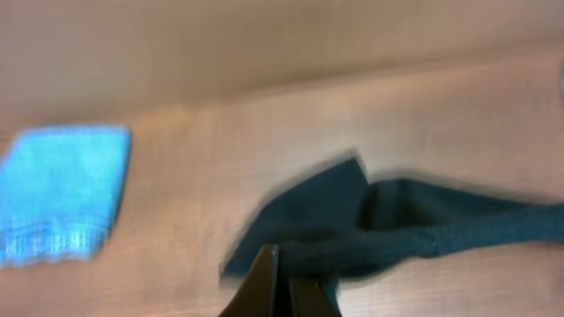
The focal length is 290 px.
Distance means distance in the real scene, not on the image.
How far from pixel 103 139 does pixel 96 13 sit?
0.240 meters

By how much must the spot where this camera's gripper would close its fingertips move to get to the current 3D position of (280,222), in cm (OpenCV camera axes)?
(-0.4, 7.6, 40.1)

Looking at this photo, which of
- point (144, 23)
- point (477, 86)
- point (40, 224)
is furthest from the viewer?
point (477, 86)

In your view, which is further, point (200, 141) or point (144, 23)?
point (200, 141)

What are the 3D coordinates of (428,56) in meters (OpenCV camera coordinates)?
(0.299, -0.211, 0.584)

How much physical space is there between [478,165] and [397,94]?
0.199 metres

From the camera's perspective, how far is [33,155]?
1.689ft

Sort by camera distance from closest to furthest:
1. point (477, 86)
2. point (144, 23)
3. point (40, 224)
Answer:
point (144, 23), point (40, 224), point (477, 86)

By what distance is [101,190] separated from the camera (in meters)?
0.498

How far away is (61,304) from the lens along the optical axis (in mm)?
473

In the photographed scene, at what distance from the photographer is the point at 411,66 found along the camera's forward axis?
603mm

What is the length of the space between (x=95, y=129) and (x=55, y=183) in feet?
0.387

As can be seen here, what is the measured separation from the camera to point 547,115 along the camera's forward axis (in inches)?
21.62

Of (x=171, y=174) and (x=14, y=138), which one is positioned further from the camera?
(x=14, y=138)

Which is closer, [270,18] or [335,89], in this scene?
[270,18]

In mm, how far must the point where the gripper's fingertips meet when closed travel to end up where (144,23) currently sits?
431

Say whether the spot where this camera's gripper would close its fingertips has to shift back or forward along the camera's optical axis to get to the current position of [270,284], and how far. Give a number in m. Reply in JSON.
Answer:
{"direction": "back", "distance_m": 0.028}

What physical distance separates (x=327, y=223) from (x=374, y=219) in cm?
8.0

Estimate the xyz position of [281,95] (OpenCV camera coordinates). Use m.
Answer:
(-0.004, -0.132, 0.595)

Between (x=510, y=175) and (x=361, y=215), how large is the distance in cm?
28.4

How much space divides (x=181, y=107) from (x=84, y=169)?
0.210 metres

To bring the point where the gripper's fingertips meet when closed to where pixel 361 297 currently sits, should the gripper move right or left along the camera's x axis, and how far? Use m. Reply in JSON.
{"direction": "right", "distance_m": 0.126}

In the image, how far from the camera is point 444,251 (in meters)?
0.468

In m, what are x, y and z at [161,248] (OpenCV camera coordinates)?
(-0.212, 0.156, 0.497)

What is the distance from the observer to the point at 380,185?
0.515 m

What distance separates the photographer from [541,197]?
49.5cm

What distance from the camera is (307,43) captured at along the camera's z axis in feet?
1.631
